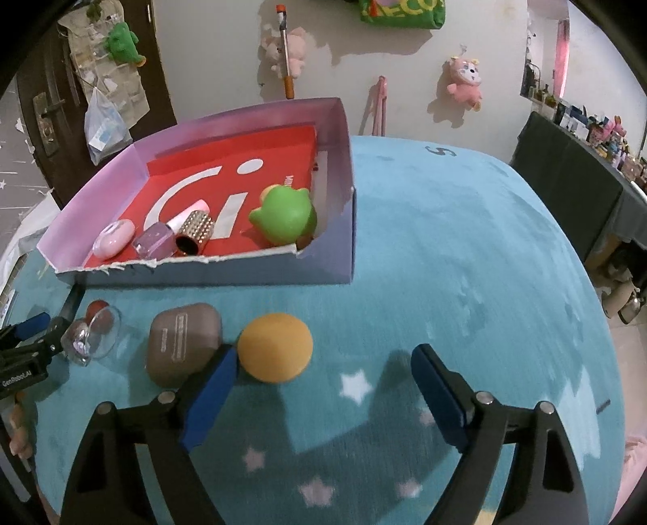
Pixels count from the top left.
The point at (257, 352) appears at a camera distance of 0.114 metres.
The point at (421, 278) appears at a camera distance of 0.154 metres.
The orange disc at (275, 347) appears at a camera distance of 0.114 metres.
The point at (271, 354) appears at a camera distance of 0.113 metres.
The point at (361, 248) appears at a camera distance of 0.173 metres.
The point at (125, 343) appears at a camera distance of 0.133 metres.
